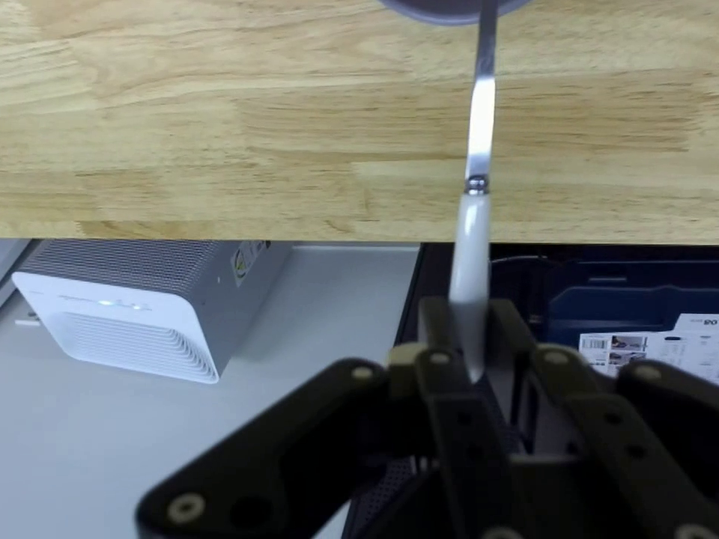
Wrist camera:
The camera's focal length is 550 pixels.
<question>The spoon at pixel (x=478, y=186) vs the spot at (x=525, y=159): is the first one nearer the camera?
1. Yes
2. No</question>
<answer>1</answer>
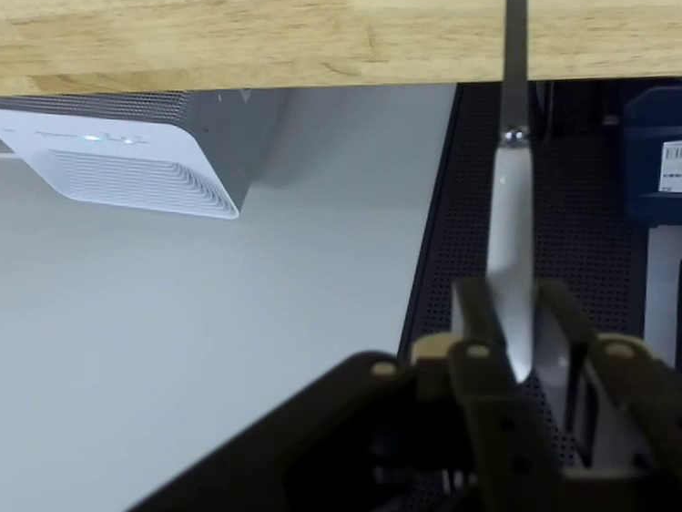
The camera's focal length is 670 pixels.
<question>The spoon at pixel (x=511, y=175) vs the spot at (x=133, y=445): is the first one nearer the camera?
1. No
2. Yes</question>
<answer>2</answer>
